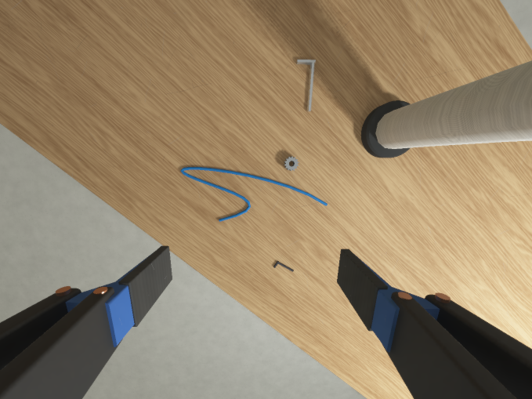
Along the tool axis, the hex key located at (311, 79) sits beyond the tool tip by 24.7 centimeters.
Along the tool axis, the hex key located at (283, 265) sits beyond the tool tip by 25.3 centimeters.
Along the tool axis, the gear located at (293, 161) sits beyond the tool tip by 24.0 centimeters.
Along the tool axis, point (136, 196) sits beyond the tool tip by 25.3 centimeters.
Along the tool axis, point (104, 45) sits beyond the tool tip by 25.0 centimeters.
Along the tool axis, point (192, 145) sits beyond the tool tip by 25.3 centimeters.
